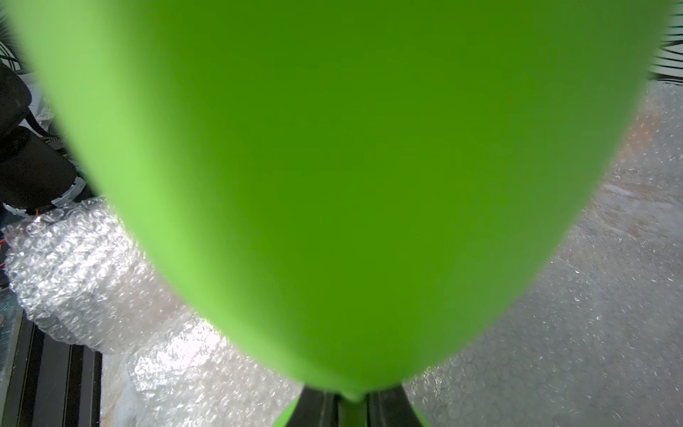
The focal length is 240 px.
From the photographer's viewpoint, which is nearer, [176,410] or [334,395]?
[334,395]

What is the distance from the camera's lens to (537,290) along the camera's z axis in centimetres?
24.1

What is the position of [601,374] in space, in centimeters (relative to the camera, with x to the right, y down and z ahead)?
(21.9, 13.1, 20.5)

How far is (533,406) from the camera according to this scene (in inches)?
7.50

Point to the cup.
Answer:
(333,167)

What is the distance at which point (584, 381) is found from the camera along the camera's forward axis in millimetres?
202

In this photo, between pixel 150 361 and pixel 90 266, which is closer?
pixel 90 266

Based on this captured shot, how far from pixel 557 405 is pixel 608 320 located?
10.2 cm

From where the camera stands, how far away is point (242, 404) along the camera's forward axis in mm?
182

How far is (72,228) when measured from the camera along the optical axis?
166 millimetres

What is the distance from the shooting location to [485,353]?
0.209m

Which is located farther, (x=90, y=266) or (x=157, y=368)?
(x=157, y=368)

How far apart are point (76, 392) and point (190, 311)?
0.093 meters

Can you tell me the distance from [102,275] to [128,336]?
0.046 metres

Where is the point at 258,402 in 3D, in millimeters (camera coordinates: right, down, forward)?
(-68, 136, 183)

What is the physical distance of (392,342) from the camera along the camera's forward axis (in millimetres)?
61

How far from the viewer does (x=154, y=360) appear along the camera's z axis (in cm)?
18.9
